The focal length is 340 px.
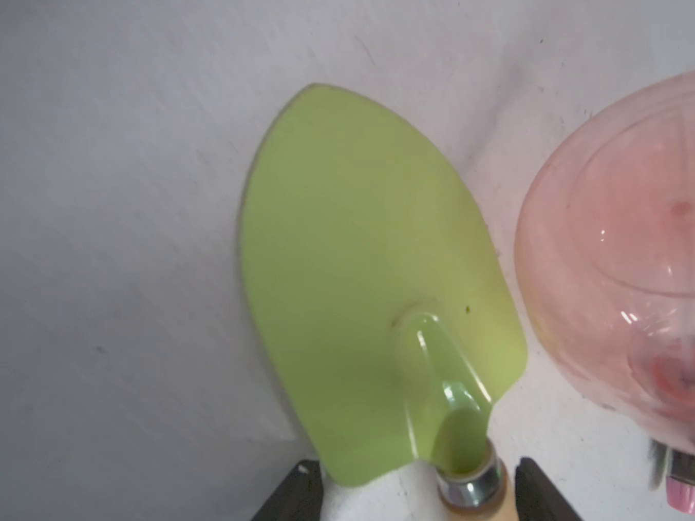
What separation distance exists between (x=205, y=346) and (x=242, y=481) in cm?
3.7

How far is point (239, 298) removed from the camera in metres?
0.09

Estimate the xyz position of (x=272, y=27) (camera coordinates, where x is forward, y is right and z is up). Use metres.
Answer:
(0.087, -0.017, 0.053)

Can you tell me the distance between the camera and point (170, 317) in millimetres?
85

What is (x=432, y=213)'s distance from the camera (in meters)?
0.10

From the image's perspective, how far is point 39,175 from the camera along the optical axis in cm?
7.5

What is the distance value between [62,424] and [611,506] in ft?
0.73

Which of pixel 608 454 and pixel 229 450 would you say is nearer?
pixel 229 450

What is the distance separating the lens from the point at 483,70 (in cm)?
11.0

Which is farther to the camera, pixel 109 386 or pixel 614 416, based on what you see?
pixel 614 416

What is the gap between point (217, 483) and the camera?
9.3cm

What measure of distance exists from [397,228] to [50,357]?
0.08 metres

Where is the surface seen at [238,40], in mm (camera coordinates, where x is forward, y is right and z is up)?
(85, -25, 48)

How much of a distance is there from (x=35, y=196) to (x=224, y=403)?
5.7 centimetres

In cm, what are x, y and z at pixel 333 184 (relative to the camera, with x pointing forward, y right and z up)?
(9.1, -0.3, 1.8)

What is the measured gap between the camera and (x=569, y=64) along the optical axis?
0.12 meters

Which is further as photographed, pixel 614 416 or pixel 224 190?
pixel 614 416

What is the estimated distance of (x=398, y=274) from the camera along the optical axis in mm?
99

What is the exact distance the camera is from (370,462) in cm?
10.1

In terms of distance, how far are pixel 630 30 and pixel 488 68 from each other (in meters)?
0.09

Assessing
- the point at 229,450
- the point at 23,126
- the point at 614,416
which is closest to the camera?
the point at 23,126

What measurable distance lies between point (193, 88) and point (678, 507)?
0.910 ft

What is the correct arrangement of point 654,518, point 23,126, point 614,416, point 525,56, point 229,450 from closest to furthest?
point 23,126 < point 229,450 < point 525,56 < point 614,416 < point 654,518
